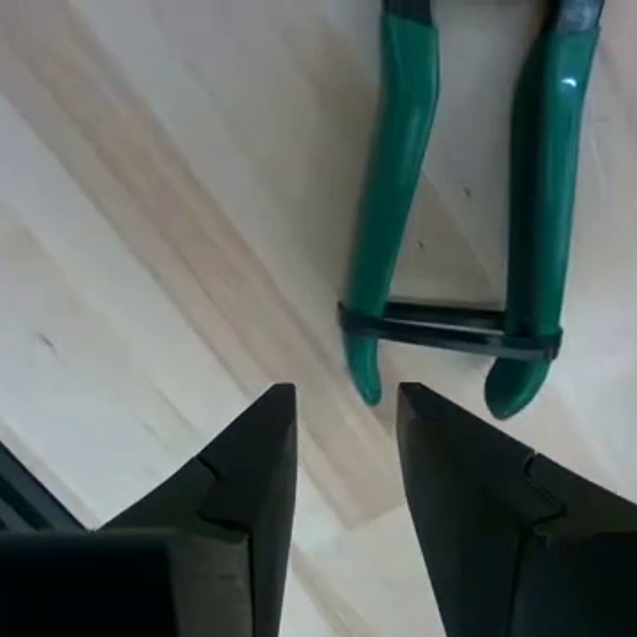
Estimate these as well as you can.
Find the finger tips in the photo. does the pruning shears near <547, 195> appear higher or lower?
higher
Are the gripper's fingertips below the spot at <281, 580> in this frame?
no
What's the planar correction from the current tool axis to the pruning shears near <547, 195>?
right: 4.1 centimeters, then up: 3.7 centimeters
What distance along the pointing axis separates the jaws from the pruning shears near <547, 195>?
~2.7 centimeters
